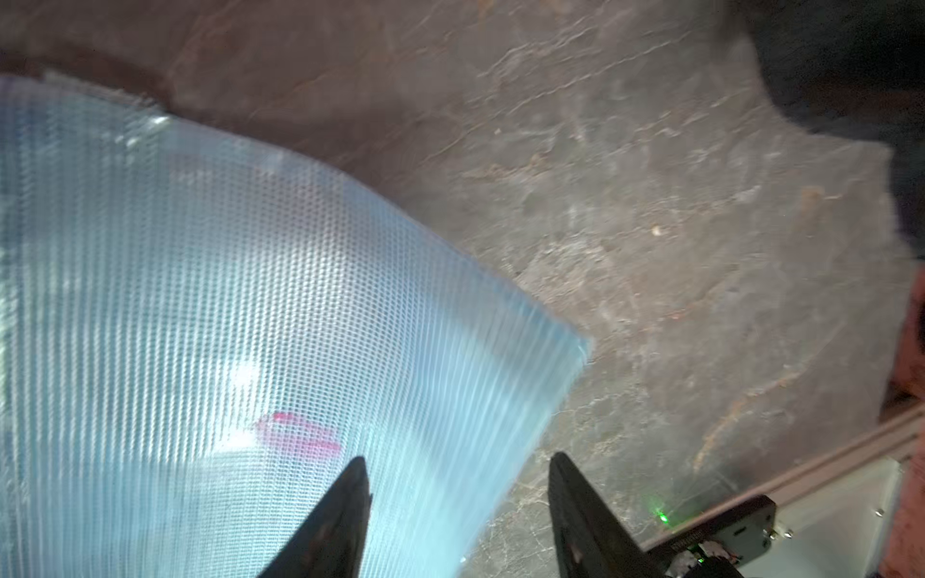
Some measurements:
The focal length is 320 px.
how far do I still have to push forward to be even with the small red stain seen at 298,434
2.5 inches
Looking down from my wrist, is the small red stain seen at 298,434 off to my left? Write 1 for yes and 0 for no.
1
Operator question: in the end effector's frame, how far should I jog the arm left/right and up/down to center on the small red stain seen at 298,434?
3.5 inches to the left, 2.4 inches down
